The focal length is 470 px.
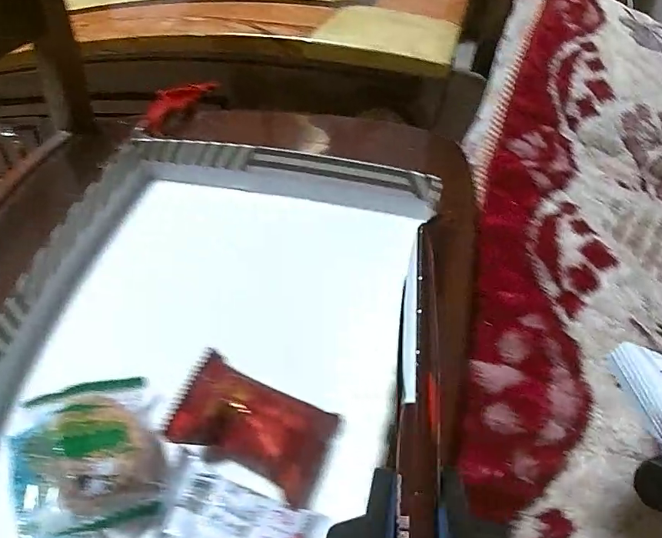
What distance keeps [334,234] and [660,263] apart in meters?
0.26

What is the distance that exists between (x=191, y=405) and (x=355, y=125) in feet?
0.90

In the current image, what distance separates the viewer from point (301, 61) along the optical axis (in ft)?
1.74

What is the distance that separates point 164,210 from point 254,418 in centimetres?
18.8

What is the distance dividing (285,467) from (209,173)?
220 mm

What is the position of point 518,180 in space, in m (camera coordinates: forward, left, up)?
(0.381, -0.157, 0.081)

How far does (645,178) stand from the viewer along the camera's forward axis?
0.42m

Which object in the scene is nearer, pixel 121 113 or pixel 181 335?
pixel 181 335

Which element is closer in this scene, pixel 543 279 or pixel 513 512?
pixel 513 512

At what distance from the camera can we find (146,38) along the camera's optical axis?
0.54 meters

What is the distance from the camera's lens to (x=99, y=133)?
0.41 m

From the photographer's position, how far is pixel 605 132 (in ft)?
1.38

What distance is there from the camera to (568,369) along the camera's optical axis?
252 mm

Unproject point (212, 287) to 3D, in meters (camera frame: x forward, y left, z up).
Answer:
(0.274, 0.070, -0.009)

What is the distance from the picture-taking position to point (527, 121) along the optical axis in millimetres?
441

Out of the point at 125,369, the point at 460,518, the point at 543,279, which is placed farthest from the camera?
the point at 543,279

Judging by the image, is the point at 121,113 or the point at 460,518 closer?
the point at 460,518

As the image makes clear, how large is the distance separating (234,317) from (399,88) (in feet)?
1.25

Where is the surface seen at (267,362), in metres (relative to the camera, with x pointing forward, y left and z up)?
(0.241, 0.033, -0.047)

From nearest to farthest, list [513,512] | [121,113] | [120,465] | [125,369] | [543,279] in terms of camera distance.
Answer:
[120,465], [513,512], [125,369], [543,279], [121,113]

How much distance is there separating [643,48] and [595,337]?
1.367 feet

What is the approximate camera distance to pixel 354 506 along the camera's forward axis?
0.620 feet

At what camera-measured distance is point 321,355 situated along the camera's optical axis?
0.24m
